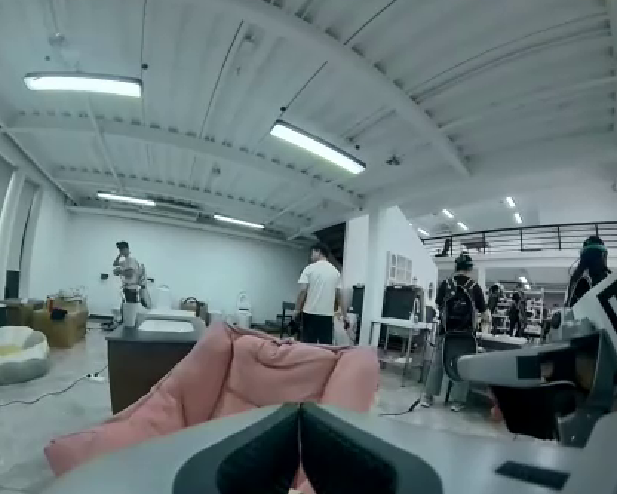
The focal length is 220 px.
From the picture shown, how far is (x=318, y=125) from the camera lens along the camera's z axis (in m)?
2.46

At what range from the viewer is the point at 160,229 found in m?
4.22

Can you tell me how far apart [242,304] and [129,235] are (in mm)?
2868

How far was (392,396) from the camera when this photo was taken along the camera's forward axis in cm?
193.0

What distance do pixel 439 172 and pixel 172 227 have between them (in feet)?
15.94

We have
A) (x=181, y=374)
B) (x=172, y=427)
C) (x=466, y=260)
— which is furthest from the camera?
(x=466, y=260)

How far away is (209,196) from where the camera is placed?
427.2 cm

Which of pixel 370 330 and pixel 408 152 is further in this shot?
pixel 370 330

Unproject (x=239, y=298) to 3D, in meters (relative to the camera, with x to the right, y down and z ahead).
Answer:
(-1.554, 1.138, 4.775)

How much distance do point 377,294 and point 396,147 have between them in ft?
6.82

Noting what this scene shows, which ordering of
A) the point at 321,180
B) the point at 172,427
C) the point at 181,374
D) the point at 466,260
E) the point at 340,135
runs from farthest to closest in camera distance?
the point at 321,180
the point at 340,135
the point at 466,260
the point at 181,374
the point at 172,427

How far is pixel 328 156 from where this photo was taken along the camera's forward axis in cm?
249.4

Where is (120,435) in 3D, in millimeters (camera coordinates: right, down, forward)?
(-474, 446, 320)

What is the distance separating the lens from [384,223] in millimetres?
3720

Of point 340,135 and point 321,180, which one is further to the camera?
point 321,180

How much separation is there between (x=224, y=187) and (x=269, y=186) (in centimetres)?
86.8

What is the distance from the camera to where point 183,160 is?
3.19 meters

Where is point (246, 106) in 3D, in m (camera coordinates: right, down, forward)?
(-0.613, -1.504, 2.207)

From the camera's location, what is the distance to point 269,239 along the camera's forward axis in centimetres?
509.6

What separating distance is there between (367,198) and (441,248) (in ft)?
10.35

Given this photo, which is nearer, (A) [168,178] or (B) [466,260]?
(B) [466,260]

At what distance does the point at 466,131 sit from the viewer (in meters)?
2.12

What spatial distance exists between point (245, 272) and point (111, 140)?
11.553 feet
